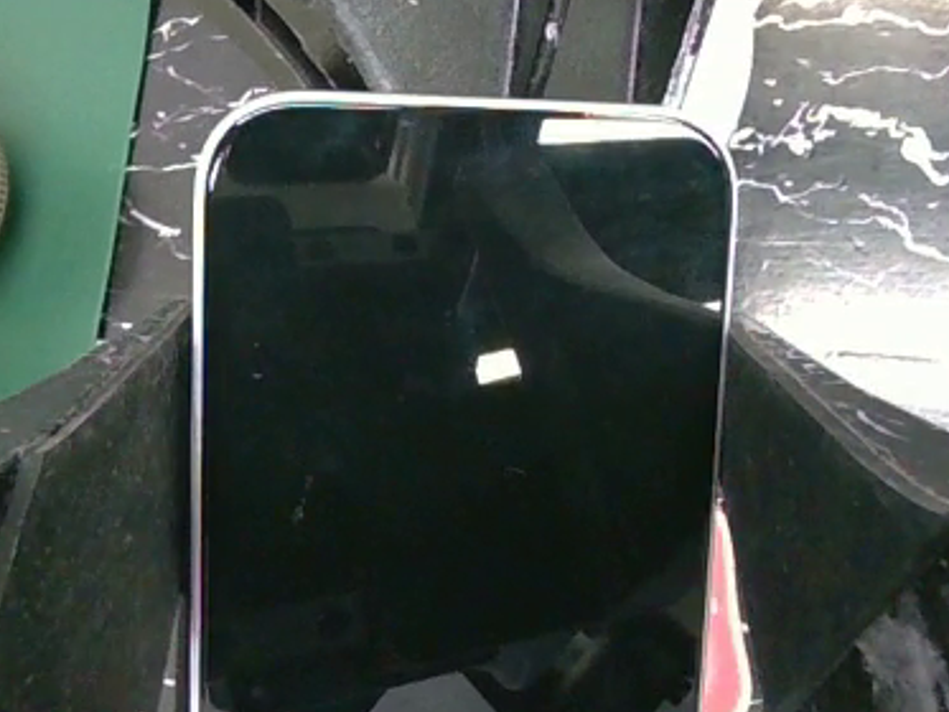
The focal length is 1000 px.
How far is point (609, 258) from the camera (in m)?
0.130
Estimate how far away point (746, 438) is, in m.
0.130
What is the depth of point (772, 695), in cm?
11.7
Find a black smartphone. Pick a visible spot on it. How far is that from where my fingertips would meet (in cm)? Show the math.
Where the fingertips would meet: at (469, 339), depth: about 14.9 cm
Black smartphone: at (464, 301), depth: about 12.6 cm
Forward = object depth - fingertip depth = 12.6 - 14.9 = -2.3 cm
Right of the fingertips: about 0.0 cm
Down from the fingertips: about -0.8 cm
Straight-line distance = sqrt(forward^2 + right^2 + down^2) = sqrt((-2.3)^2 + 0.0^2 + (-0.8)^2) = 2.4 cm
